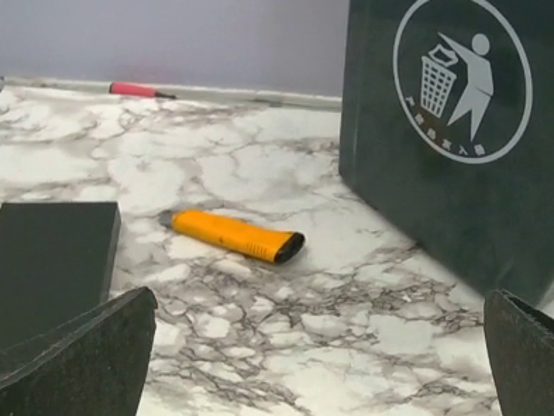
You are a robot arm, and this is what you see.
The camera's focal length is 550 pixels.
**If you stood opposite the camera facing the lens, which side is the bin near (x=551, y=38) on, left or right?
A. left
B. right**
A

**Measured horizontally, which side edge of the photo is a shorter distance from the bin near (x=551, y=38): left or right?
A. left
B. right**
B

